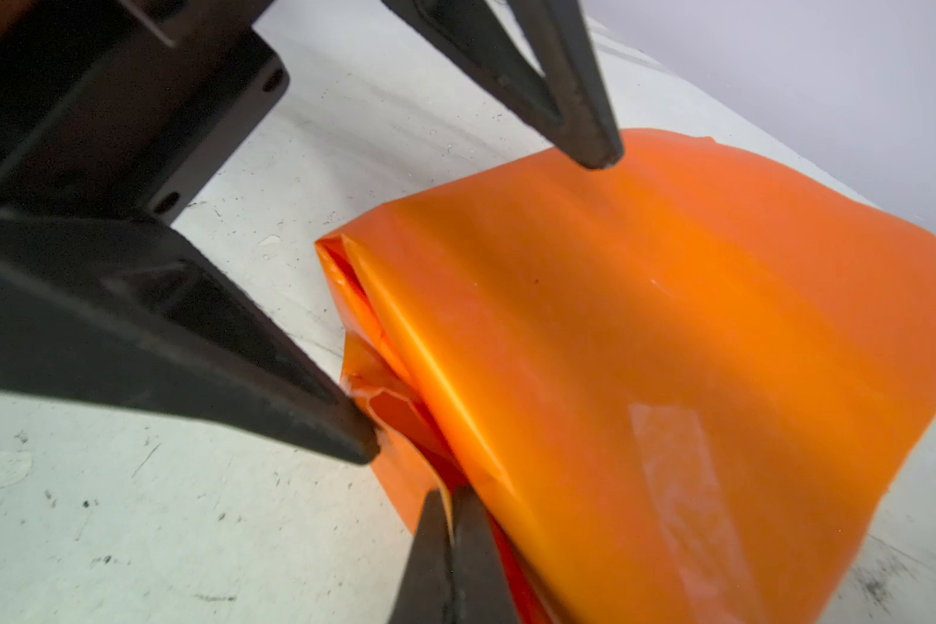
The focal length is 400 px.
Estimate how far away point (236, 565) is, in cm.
13.9
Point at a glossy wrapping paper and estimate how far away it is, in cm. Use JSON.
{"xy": [663, 345], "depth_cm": 11.6}
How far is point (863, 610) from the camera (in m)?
0.15
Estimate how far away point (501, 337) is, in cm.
10.2
